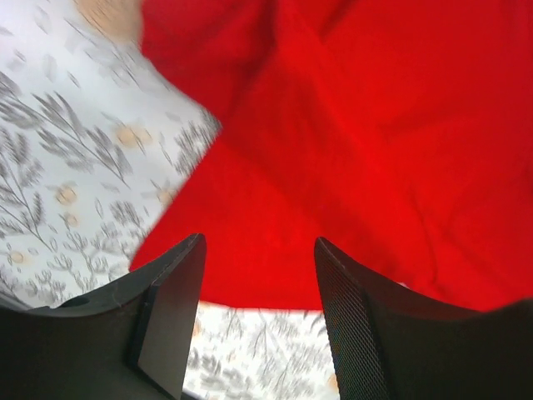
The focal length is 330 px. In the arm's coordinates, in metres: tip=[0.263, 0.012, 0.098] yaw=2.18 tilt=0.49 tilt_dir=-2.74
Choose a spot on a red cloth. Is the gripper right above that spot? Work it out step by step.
Red cloth: pixel (376, 117)
Spot straight below the gripper: (246, 184)
Gap right in the picture ~ 0.084 m
Gap up in the picture ~ 0.045 m
Picture right, in the arm's axes = (cos(yaw), sin(yaw)) = (cos(2.18), sin(2.18)) = (-0.572, 0.820)
Picture up, in the arm's axes = (-sin(yaw), cos(yaw)) = (-0.820, -0.572)
Move = gap right * picture right + gap up * picture up = 0.084 * (-0.572, 0.820) + 0.045 * (-0.820, -0.572) = (-0.085, 0.043) m
Target = tip + move = (0.263, 0.012) + (-0.085, 0.043) = (0.178, 0.055) m
Distance to move = sqrt((-0.085)**2 + 0.043**2) = 0.095 m
Lined up (within 0.02 m)? 0.095 >= 0.02, so no
